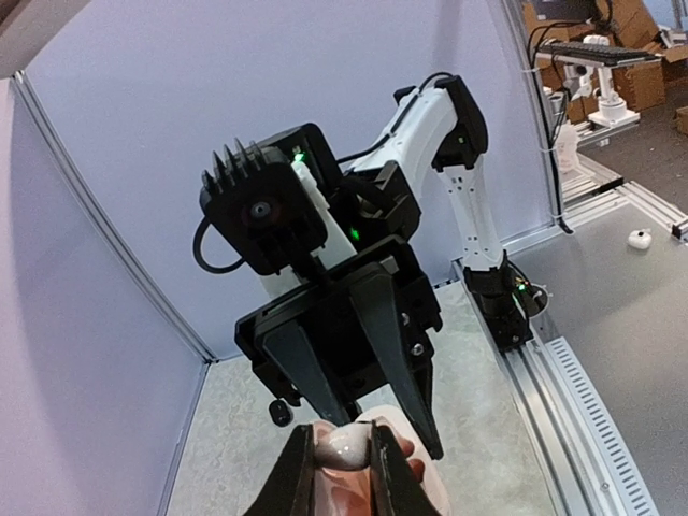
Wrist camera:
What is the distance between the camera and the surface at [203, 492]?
23 inches
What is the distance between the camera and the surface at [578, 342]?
21 inches
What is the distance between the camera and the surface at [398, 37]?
24 inches
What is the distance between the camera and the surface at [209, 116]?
27 inches
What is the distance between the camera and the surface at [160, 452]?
27 inches
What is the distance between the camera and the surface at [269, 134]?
28 inches
